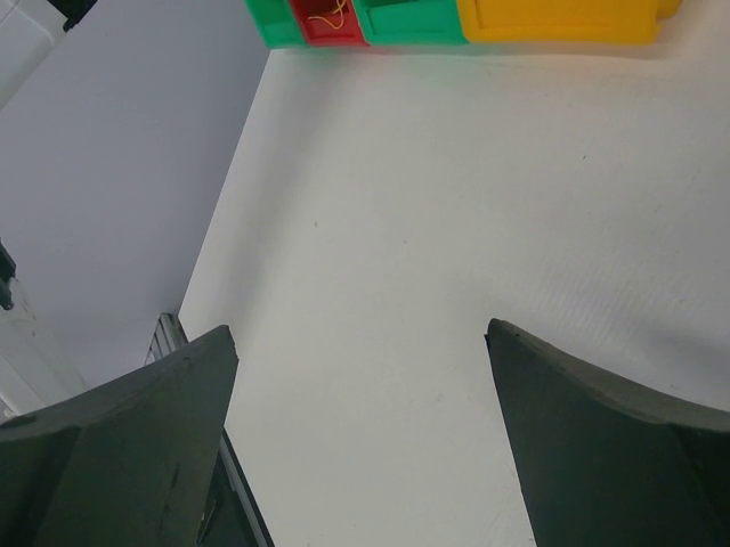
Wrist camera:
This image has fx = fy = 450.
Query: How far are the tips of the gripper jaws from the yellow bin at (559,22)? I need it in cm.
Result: The separation between the fingertips and the yellow bin at (559,22) measures 20.5 cm.
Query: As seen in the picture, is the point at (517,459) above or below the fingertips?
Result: In the picture, the point at (517,459) is below the fingertips.
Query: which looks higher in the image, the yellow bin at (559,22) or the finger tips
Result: In the image, the yellow bin at (559,22) appears higher than the finger tips.
